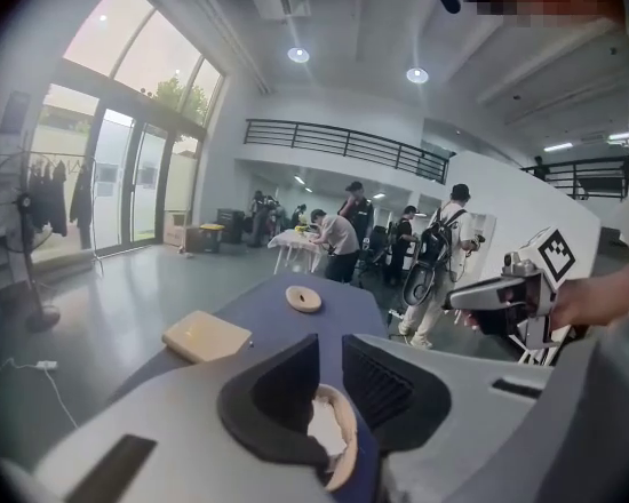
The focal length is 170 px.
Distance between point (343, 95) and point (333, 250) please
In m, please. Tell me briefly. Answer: Roughly 5.25 meters in a straight line.
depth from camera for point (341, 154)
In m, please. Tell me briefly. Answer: Close to 4.61 meters.
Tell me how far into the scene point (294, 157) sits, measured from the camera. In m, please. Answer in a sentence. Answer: It's roughly 4.66 meters from the lens.
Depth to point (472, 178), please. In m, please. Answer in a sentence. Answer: It's about 3.02 meters away.
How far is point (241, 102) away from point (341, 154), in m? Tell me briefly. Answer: Straight line: 3.39 meters.
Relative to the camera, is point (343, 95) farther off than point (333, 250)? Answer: Yes
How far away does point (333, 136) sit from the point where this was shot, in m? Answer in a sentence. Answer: I'd estimate 4.50 meters.
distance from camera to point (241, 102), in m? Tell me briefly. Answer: Close to 3.94 meters.
